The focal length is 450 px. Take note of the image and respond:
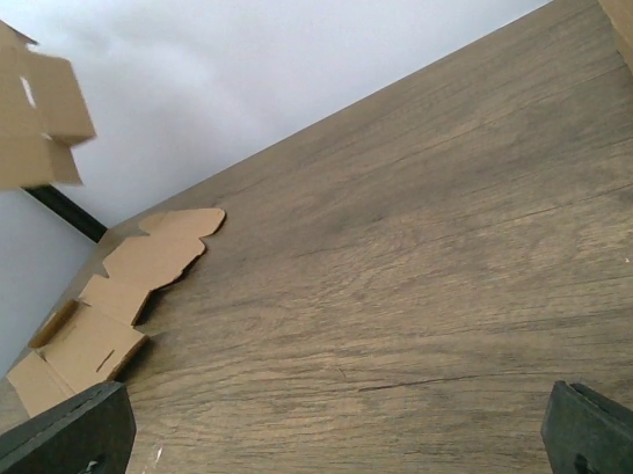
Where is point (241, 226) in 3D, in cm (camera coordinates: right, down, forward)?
(-8.9, -1.2, 54.7)

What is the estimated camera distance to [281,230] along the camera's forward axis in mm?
481

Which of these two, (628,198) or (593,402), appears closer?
(593,402)

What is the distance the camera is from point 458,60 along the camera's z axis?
1.610 ft

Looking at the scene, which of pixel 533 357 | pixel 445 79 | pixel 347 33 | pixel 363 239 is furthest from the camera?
pixel 347 33

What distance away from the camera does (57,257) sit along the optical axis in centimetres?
89.5

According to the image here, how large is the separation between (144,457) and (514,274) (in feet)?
1.054

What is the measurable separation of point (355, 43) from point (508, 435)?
493mm

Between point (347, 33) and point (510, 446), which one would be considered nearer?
point (510, 446)

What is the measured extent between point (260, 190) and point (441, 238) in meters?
0.310

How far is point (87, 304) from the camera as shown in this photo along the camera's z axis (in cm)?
67.9

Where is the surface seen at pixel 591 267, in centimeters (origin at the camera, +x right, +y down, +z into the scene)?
(14.9, 1.6, 23.8)

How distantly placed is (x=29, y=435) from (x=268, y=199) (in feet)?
1.594

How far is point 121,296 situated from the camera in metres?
0.613

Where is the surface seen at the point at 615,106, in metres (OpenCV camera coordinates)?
(0.206, -0.091, 0.304)

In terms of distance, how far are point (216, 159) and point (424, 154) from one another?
440mm

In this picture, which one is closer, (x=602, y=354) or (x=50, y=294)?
(x=602, y=354)

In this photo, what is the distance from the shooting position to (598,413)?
0.074m

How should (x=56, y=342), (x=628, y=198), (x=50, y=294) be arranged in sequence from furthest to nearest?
1. (x=50, y=294)
2. (x=56, y=342)
3. (x=628, y=198)

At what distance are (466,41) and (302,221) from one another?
0.301m

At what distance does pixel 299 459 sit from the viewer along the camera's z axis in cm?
27.4

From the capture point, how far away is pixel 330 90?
0.621m

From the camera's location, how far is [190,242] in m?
0.606
